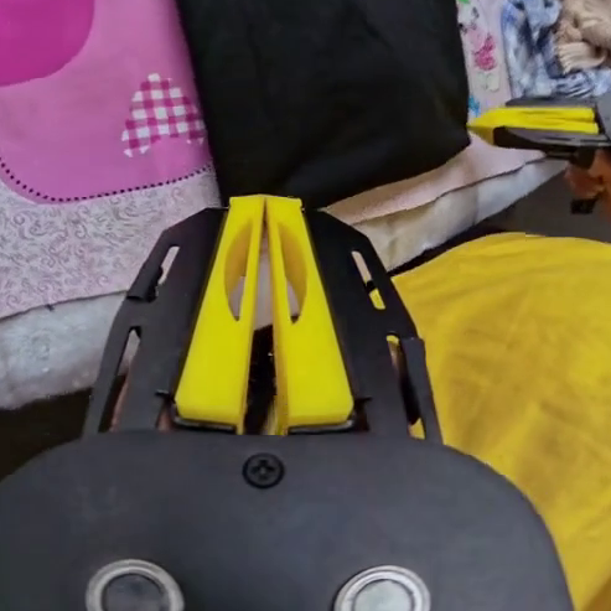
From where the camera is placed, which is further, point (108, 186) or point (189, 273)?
point (108, 186)

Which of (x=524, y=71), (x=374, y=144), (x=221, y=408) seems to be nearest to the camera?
(x=221, y=408)

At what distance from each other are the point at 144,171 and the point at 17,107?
0.077 meters

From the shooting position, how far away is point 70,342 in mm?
174

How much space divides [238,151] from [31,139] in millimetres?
115

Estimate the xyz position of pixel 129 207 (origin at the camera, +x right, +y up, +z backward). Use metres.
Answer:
(-0.094, 0.049, -0.164)

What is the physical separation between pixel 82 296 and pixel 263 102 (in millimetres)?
155

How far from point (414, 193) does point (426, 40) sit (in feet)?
0.444

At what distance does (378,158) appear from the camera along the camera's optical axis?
0.239 m

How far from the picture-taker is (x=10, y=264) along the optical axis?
14.1 centimetres

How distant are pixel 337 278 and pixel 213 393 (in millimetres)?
44

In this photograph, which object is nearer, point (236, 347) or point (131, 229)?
point (236, 347)

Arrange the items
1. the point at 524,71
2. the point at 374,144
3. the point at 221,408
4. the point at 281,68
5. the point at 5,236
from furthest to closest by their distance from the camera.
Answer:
1. the point at 524,71
2. the point at 374,144
3. the point at 281,68
4. the point at 5,236
5. the point at 221,408

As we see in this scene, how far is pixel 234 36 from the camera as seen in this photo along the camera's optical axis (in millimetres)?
151

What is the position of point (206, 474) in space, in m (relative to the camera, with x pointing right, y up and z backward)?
(-0.015, -0.029, -0.054)

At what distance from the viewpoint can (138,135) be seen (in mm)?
150

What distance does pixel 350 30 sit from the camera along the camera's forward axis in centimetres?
18.6

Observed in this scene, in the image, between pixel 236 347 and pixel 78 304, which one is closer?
pixel 236 347

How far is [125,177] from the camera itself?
0.157 metres

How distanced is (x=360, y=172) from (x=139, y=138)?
15.3cm

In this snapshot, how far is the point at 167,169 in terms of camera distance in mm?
166

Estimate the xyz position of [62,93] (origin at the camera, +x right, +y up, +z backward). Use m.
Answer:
(-0.121, 0.100, -0.122)

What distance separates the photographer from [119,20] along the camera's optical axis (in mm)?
119
